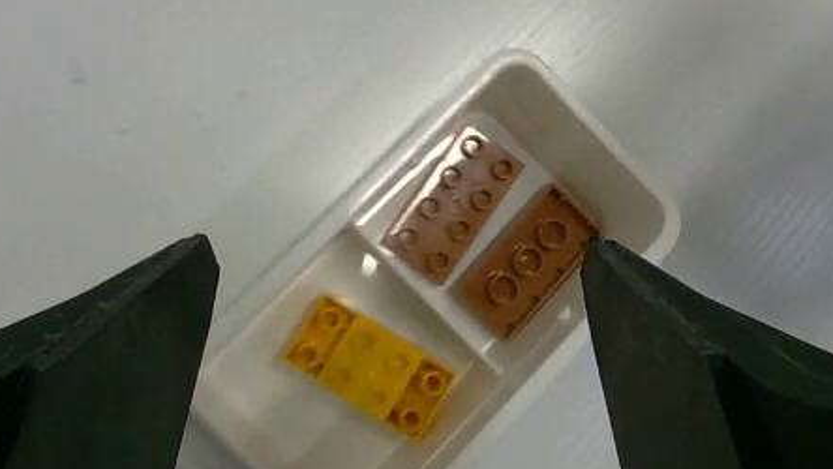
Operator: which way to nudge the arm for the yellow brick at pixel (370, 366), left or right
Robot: Left.
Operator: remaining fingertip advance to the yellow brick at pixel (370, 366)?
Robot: Around 4 cm.
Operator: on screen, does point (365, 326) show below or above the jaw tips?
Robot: Below.
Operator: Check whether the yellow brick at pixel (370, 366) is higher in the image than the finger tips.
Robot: No.
